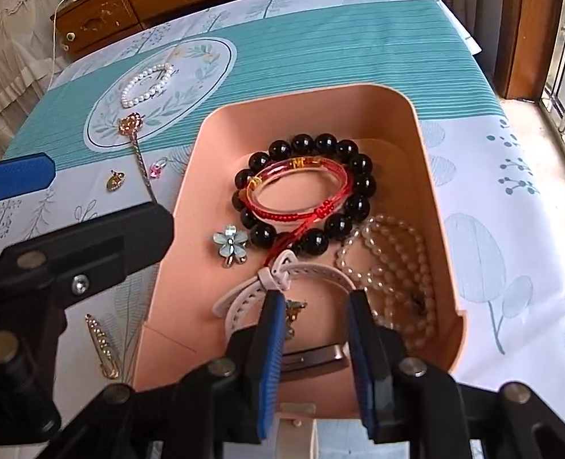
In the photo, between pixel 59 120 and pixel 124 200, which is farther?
pixel 59 120

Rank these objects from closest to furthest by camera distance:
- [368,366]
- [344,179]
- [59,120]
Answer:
[368,366] < [344,179] < [59,120]

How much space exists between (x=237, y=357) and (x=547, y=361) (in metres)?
0.147

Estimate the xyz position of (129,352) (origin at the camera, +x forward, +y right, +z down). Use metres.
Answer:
(0.193, -0.096, 0.076)

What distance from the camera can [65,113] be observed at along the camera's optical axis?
41.8 cm

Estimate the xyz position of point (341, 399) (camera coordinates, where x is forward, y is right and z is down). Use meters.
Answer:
(0.146, 0.026, 0.079)

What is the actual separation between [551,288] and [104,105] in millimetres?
480

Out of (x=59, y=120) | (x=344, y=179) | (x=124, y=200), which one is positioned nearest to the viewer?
(x=344, y=179)

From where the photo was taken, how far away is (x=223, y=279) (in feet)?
0.648

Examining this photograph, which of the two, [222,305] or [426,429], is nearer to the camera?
[426,429]

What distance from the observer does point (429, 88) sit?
24.1 centimetres

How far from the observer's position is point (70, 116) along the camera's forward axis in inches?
15.95

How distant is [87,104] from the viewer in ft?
1.327

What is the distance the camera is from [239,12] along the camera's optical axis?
42.4cm

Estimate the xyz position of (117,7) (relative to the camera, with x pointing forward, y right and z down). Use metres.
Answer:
(0.842, -0.538, -0.680)

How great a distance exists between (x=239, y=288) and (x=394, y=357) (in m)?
0.106

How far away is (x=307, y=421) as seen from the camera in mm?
122

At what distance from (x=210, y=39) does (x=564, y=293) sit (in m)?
0.452

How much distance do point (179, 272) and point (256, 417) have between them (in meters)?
0.113

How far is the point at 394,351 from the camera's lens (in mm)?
82

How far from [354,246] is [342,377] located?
70 millimetres

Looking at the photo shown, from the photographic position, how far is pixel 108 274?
0.081 m

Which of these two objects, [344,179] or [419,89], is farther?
[419,89]
